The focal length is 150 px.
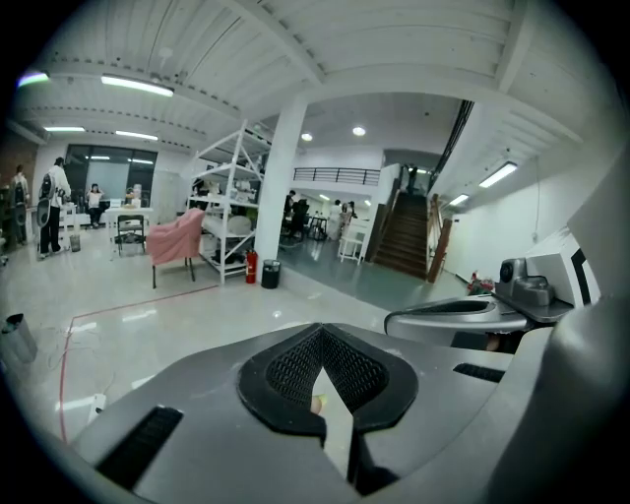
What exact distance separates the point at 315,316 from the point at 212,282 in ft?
4.388

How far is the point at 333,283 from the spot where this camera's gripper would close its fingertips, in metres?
1.609

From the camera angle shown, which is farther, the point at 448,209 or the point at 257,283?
the point at 448,209

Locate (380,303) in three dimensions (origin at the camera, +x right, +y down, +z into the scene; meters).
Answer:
(0.625, 0.536, 1.398)

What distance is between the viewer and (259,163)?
170.3 cm

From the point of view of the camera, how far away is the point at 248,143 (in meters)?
1.621

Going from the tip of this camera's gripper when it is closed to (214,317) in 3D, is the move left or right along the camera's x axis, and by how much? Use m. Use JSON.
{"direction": "left", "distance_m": 0.933}

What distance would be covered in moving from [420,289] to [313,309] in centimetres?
167.2

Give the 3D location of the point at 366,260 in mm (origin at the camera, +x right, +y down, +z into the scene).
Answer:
(1024, 203, 3088)

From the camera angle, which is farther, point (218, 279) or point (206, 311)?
point (218, 279)

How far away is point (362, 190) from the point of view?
6.595m

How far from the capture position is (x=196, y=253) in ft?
5.017

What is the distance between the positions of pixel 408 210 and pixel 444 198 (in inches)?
53.67

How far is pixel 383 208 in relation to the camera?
2.869 metres

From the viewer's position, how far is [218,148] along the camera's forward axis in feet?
5.805

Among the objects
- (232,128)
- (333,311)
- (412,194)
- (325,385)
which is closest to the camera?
(325,385)

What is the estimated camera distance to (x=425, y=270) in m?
2.664

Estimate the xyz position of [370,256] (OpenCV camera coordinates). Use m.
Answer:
(1.103, 0.118, 3.065)

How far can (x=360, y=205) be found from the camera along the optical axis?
6.775m

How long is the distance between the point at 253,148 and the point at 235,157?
608mm

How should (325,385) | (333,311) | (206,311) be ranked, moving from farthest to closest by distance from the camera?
(333,311) > (206,311) > (325,385)

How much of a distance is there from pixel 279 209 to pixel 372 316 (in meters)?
1.658

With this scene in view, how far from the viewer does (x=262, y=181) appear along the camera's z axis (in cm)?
180.1

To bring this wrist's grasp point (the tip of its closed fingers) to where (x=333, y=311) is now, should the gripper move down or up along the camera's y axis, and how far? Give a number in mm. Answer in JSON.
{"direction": "down", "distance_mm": 619}

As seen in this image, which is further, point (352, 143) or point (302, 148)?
point (302, 148)

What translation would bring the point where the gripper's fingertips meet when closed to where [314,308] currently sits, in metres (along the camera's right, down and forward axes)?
(-0.055, 0.594, 1.491)

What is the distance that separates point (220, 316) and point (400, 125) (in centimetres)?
725.1
